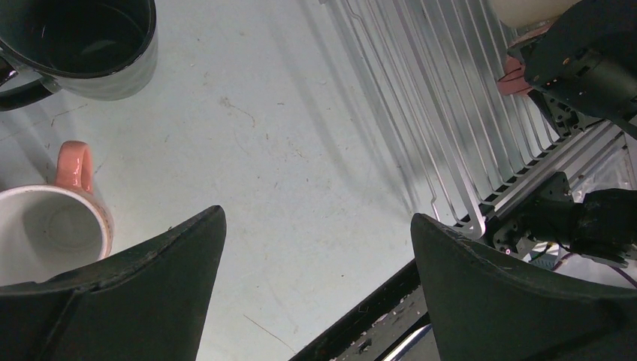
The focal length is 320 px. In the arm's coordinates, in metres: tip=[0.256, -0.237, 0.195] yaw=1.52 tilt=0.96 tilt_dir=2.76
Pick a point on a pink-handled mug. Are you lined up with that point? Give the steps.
Pink-handled mug: at (56, 221)
Going straight down, the gripper lands at: (239, 201)
Gap right in the image ≈ -0.145 m
Gap up in the image ≈ -0.011 m
Image right, in the arm's axes = (cos(yaw), sin(yaw)) = (cos(1.52), sin(1.52)) = (0.051, 0.999)
Image up, in the arm's axes = (-sin(yaw), cos(yaw)) = (-0.999, 0.051)
Move = gap right · image right + gap up · image up = -0.145 · (0.051, 0.999) + (-0.011) · (-0.999, 0.051) = (0.004, -0.145) m
New position = tip + move = (0.256, -0.237) + (0.004, -0.145) = (0.260, -0.382) m
Length of the move = √(0.004² + (-0.145)²) = 0.145 m
Lined up (within 0.02 m)? 0.145 ≥ 0.02, so no
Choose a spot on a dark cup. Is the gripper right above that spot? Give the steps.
Dark cup: at (83, 40)
Going straight down, the gripper lands at: (239, 201)
Gap right in the image ≈ -0.127 m
Gap up in the image ≈ 0.134 m
Image right, in the arm's axes = (cos(yaw), sin(yaw)) = (cos(1.52), sin(1.52)) = (0.051, 0.999)
Image up, in the arm's axes = (-sin(yaw), cos(yaw)) = (-0.999, 0.051)
Move = gap right · image right + gap up · image up = -0.127 · (0.051, 0.999) + 0.134 · (-0.999, 0.051) = (-0.140, -0.120) m
New position = tip + move = (0.256, -0.237) + (-0.140, -0.120) = (0.116, -0.357) m
Length of the move = √((-0.140)² + (-0.120)²) = 0.184 m
Lined up (within 0.02 m)? 0.184 ≥ 0.02, so no
